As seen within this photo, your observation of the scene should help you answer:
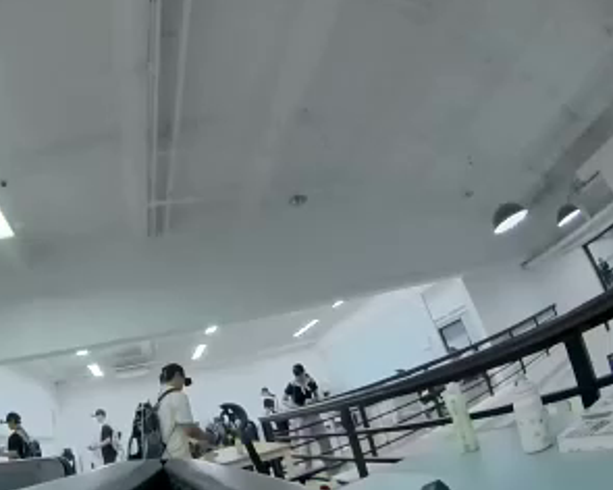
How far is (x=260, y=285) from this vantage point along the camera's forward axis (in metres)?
4.05

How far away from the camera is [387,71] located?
3463 millimetres

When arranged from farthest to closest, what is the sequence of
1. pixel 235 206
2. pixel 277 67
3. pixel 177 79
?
pixel 235 206
pixel 277 67
pixel 177 79

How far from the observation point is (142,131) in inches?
98.15

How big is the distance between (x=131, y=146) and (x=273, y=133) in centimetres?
151.2

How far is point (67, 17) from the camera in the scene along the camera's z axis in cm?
153.0

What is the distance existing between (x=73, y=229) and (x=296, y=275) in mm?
2930

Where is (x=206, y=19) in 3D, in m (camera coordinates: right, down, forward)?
(-0.600, -1.764, 2.175)

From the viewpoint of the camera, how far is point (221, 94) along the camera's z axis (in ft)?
9.16

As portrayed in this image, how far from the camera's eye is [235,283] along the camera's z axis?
390.7cm

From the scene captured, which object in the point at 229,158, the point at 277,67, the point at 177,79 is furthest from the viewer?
the point at 229,158

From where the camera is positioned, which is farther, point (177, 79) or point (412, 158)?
point (412, 158)

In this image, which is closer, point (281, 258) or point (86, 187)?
point (86, 187)

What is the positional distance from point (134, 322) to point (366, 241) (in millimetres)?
3567

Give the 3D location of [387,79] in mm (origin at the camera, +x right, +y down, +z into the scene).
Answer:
(959, -1768, 3551)

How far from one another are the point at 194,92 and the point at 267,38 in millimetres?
776

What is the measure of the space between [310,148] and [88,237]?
116.00 inches

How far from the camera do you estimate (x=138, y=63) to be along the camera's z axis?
2.01m

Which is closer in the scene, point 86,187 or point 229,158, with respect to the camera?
point 86,187

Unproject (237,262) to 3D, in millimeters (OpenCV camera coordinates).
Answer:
(-857, 218, 4025)

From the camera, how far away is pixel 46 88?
1760 millimetres

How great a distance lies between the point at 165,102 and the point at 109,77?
546mm

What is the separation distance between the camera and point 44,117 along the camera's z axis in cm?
189.8
